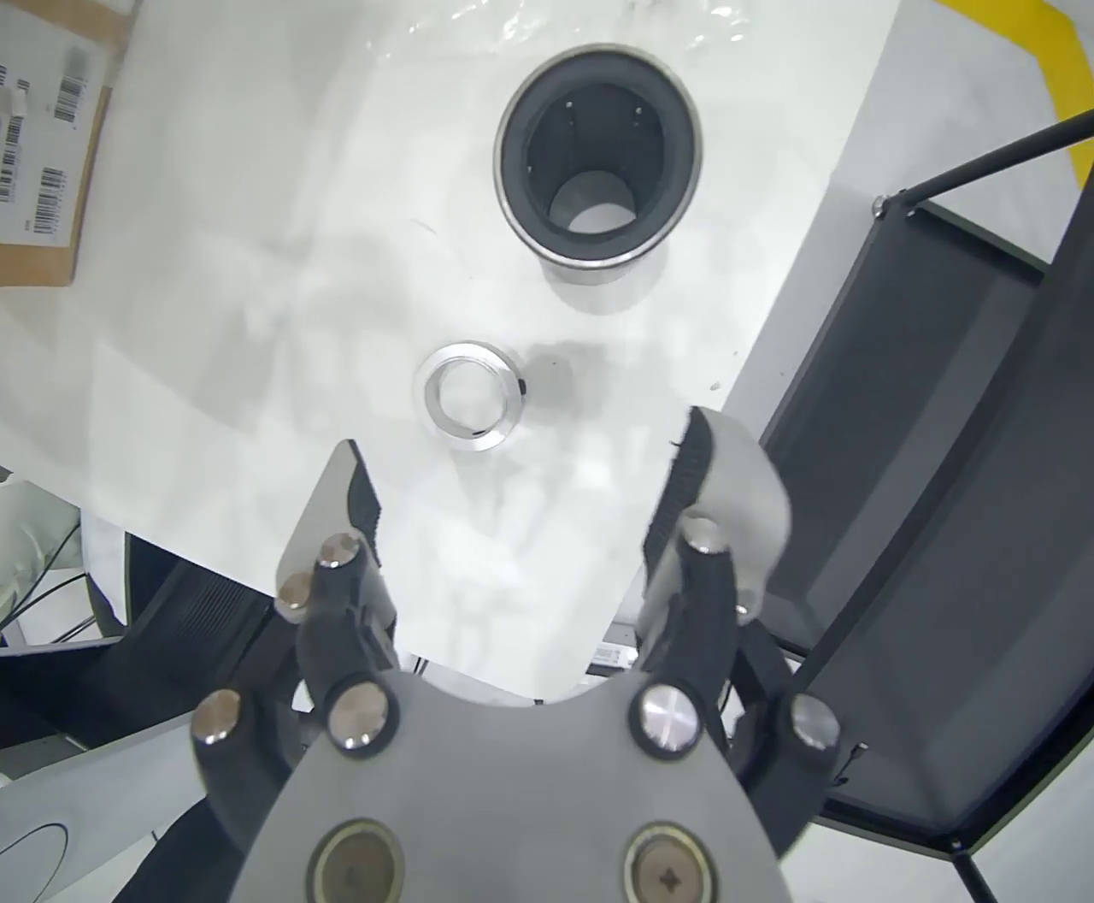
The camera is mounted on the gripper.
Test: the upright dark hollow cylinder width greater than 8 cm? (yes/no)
no

